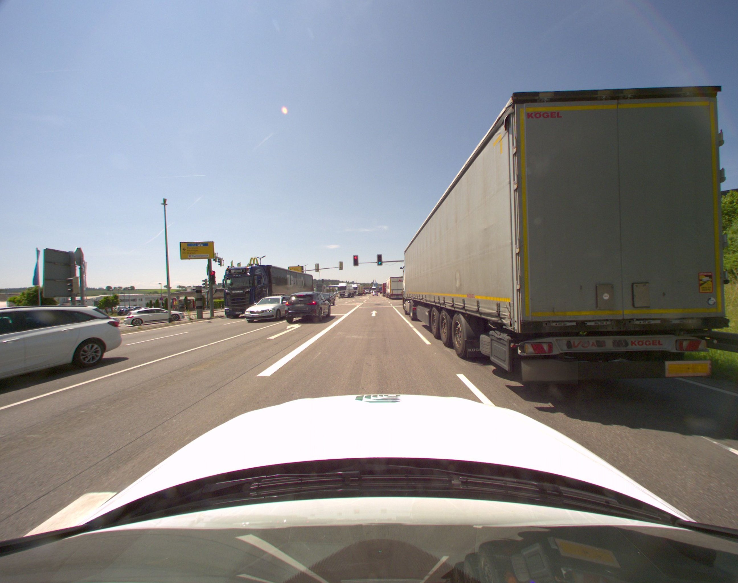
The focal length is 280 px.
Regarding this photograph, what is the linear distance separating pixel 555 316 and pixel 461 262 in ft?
9.09

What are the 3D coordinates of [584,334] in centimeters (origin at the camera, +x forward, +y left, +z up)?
(536, -408, -86)

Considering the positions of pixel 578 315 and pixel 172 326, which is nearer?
pixel 578 315

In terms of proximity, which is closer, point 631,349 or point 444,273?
point 631,349

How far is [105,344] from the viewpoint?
6774mm

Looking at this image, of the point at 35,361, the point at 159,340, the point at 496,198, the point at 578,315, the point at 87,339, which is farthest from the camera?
the point at 159,340

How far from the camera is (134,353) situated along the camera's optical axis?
7992 mm

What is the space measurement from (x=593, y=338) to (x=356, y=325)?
30.7ft

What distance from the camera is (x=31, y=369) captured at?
5379mm

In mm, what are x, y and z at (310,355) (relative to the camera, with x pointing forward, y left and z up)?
(6708, 1545, -1586)

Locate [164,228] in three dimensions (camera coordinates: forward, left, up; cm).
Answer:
(1990, 1508, 437)

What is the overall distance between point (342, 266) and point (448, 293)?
126 ft

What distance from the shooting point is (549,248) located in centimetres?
306

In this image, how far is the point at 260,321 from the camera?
1651 centimetres

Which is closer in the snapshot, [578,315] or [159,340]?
[578,315]

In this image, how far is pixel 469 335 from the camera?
547cm

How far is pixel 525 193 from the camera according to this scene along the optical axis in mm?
3124

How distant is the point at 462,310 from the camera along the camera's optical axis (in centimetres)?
578

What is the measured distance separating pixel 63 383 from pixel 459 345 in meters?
7.71

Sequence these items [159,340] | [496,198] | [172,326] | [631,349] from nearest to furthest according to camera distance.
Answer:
[631,349] < [496,198] < [159,340] < [172,326]

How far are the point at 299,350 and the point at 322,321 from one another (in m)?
7.64

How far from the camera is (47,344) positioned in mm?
5603

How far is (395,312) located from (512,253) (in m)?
16.6
